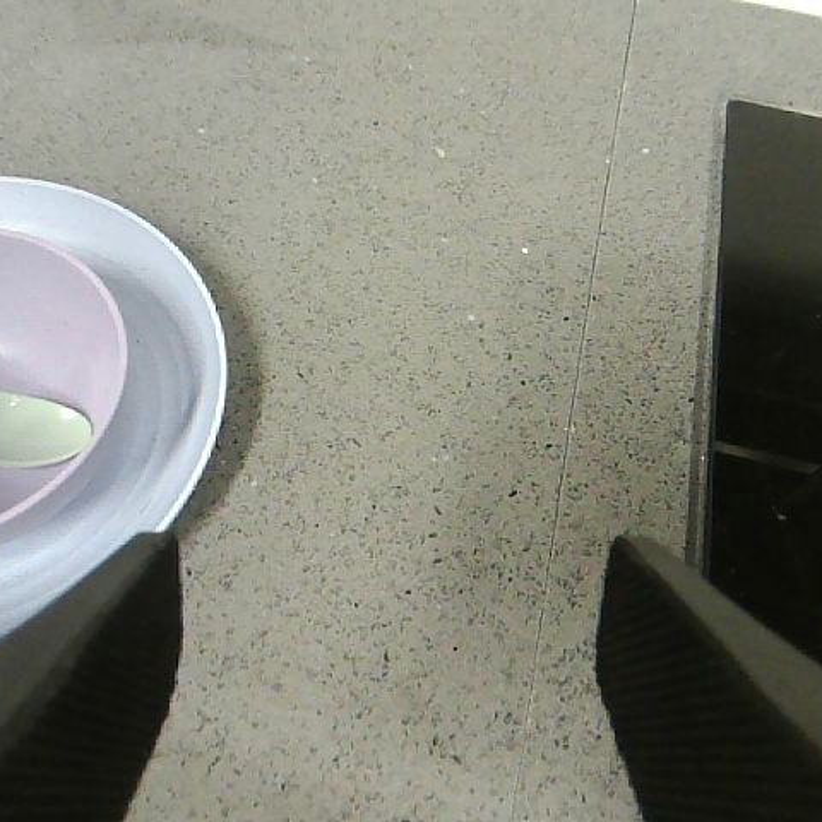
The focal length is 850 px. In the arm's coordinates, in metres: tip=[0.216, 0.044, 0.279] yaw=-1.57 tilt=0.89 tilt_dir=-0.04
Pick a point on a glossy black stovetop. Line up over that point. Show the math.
Glossy black stovetop: pixel (809, 394)
Where the gripper would land: (356, 757)
Offset right in the picture ≈ 0.204 m
Offset up in the picture ≈ 0.158 m
Picture right, in the arm's axes = (cos(yaw), sin(yaw)) = (cos(-1.57), sin(-1.57)) = (0.001, -1.000)
Picture up, in the arm's axes = (-sin(yaw), cos(yaw)) = (1.000, 0.001)
Move = offset right × picture right + offset up × picture up = 0.204 × (0.001, -1.000) + 0.158 × (1.000, 0.001) = (0.158, -0.204) m
New position = tip + move = (0.216, 0.044) + (0.158, -0.204) = (0.374, -0.160) m
Distance to move = √(0.158² + (-0.204)²) = 0.258 m
Lined up already (within 0.02 m)? 0.258 ≥ 0.02, so no
